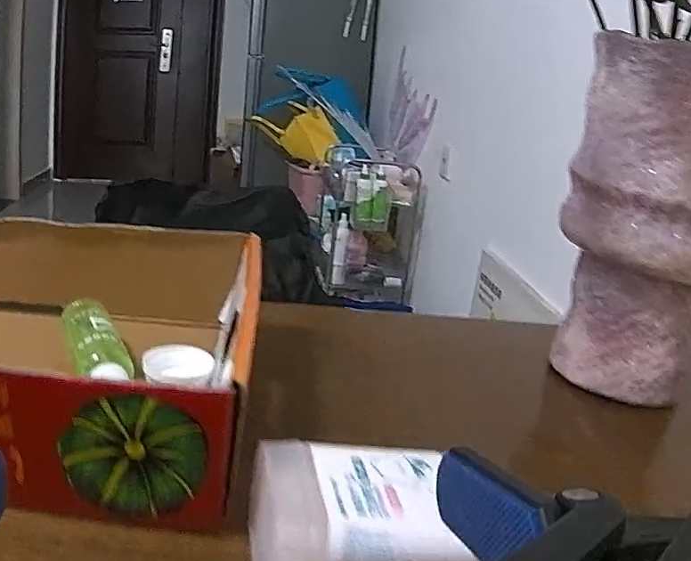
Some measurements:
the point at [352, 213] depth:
190.9 centimetres
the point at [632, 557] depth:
8.4 centimetres
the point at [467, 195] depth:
161.3 centimetres
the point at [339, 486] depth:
22.9 centimetres
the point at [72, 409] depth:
22.7 centimetres
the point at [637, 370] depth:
41.7 centimetres
